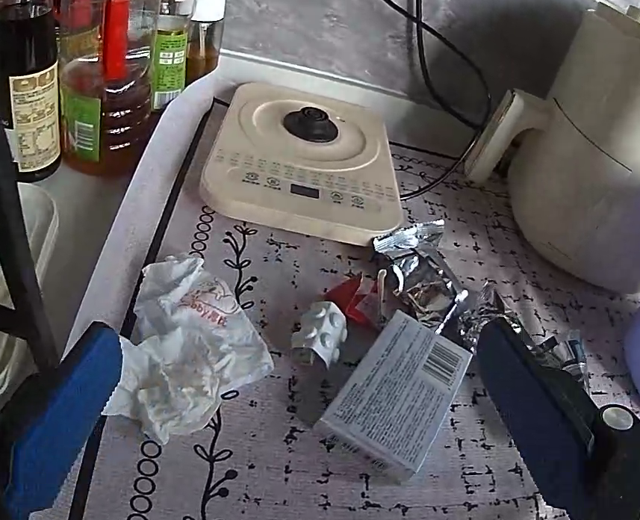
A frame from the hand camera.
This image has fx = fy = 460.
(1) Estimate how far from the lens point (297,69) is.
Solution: Approximately 0.501m.
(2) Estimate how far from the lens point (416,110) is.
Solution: Approximately 0.528m.
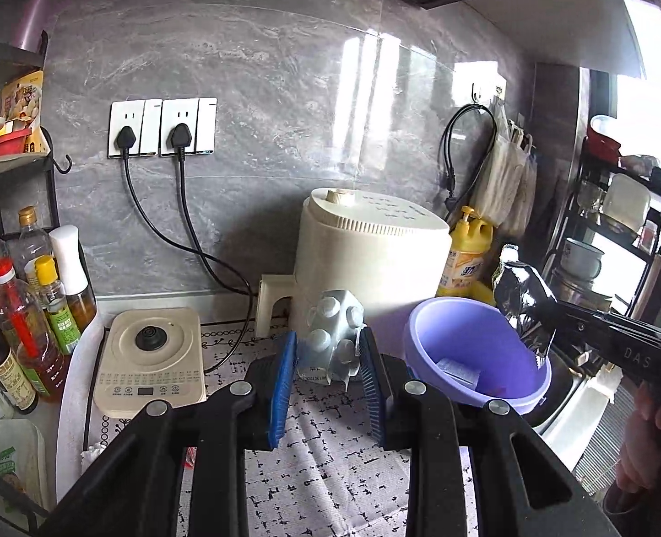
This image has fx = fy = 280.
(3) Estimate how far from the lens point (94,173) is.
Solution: Approximately 0.310m.
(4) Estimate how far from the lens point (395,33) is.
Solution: Approximately 0.392m.
